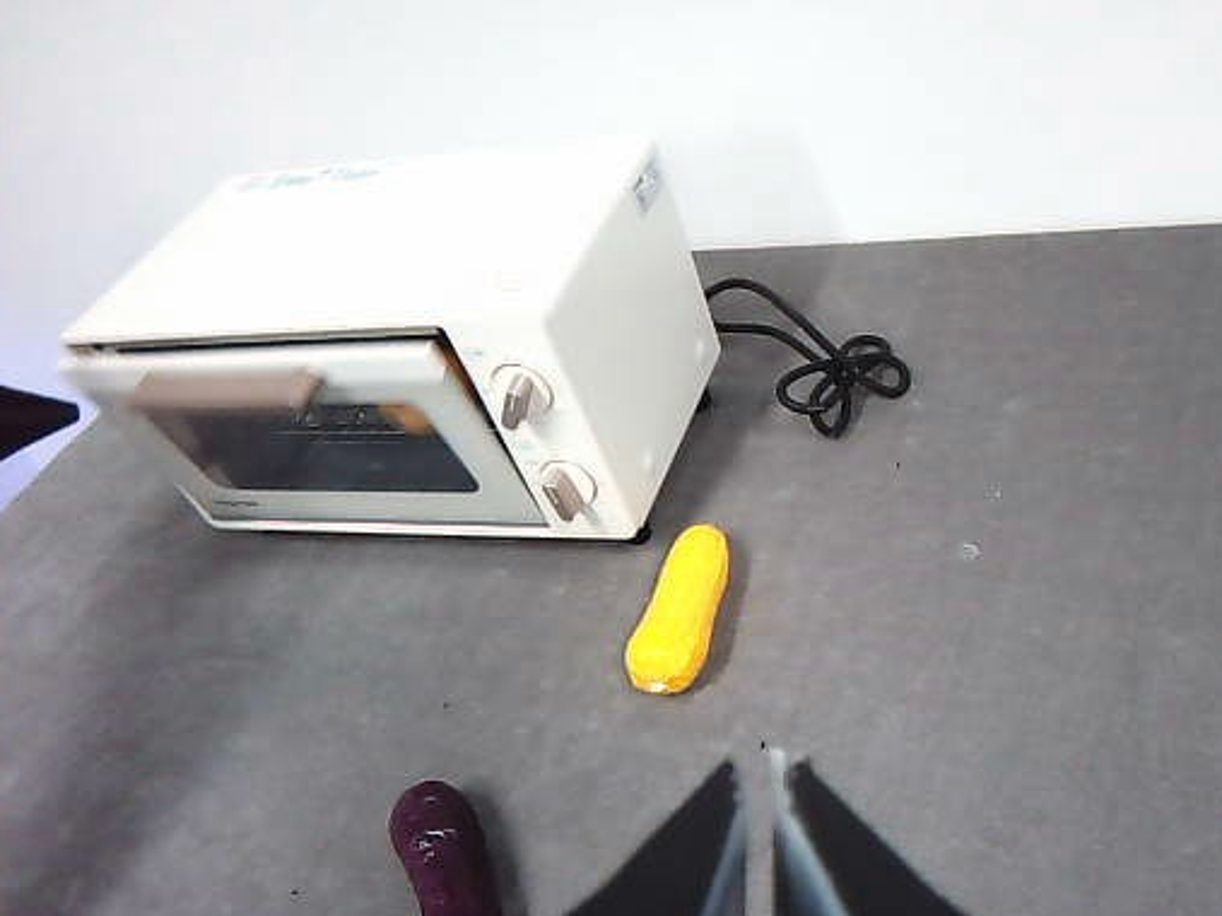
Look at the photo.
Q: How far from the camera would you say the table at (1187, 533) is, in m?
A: 0.649 metres.
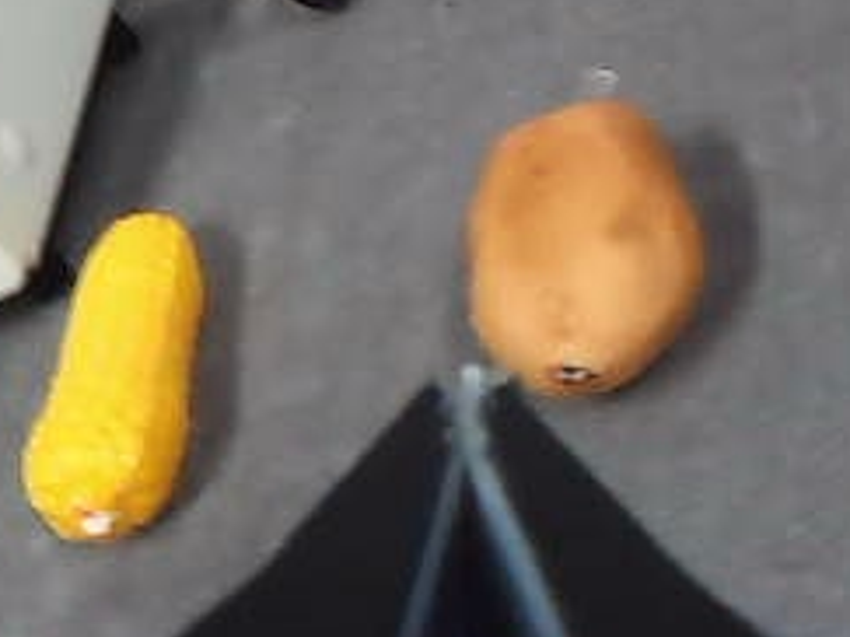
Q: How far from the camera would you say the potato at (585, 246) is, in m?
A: 0.407 metres.
